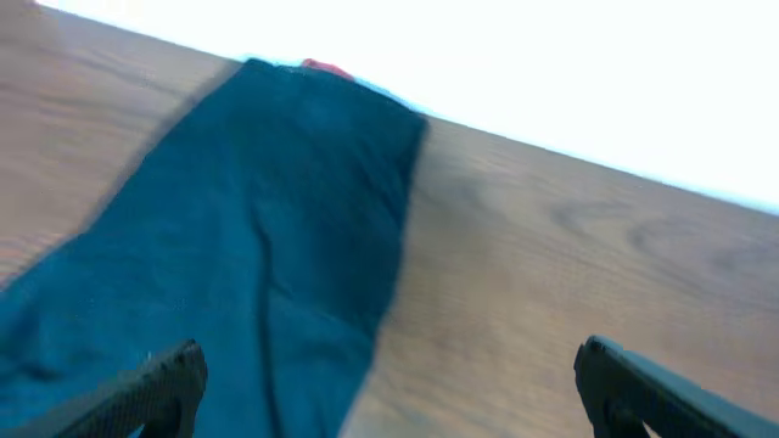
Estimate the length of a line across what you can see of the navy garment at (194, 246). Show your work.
True size ~ 27.2 cm
Edges: (67, 242), (401, 254)
Size in pixels = sqrt((401 - 67)**2 + (254 - 242)**2) = 334 px
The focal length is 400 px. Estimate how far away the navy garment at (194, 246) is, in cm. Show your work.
Depth = focal length * true size / size in pixels = 400 * 27.2 / 334 = 32.6 cm
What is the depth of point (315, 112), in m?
0.379
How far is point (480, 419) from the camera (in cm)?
34.8
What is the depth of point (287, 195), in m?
0.345
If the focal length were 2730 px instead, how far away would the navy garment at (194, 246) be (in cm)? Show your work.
Depth = focal length * true size / size in pixels = 2730 * 27.2 / 334 = 222.3 cm
